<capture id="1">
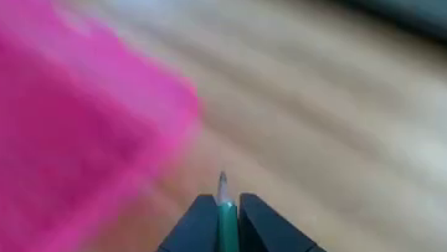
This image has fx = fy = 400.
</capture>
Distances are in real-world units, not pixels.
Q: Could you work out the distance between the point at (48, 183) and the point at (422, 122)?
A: 234 millimetres
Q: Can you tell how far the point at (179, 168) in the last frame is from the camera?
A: 217 millimetres
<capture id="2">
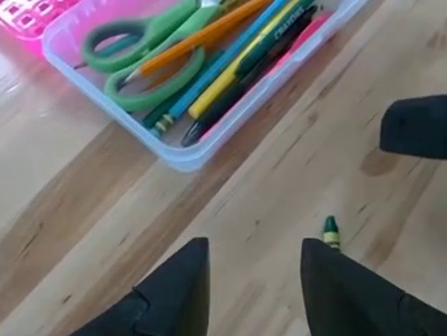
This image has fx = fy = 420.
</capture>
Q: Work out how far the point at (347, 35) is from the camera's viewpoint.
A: 316 millimetres
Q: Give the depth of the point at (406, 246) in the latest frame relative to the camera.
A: 243 millimetres
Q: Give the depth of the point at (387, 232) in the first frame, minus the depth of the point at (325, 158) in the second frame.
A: -63 millimetres
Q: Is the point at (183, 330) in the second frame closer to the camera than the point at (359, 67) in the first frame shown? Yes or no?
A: Yes
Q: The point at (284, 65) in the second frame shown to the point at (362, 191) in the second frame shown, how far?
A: 90 millimetres
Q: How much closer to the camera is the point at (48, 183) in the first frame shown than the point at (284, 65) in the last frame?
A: 58 millimetres
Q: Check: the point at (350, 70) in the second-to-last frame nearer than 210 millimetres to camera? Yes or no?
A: No
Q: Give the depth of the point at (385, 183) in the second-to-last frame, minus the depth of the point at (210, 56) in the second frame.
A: -64 millimetres
